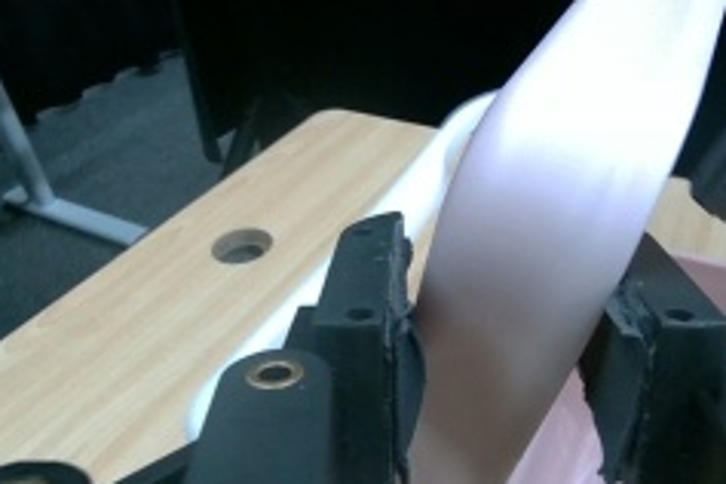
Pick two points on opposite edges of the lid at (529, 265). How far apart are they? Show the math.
Actual span ~ 2.6 cm
Endpoints: (438, 224), (605, 299)
Span in pixels = sqrt((605 - 438)**2 + (299 - 224)**2) = 183 px
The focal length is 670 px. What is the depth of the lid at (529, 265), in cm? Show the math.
Depth = focal length * actual span / span in pixels = 670 * 2.6 / 183 = 9.5 cm
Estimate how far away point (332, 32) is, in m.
1.214
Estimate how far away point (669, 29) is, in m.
0.092
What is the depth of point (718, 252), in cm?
52.1
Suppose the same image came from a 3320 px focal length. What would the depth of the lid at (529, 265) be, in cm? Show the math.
Depth = focal length * actual span / span in pixels = 3320 * 2.6 / 183 = 47.2 cm
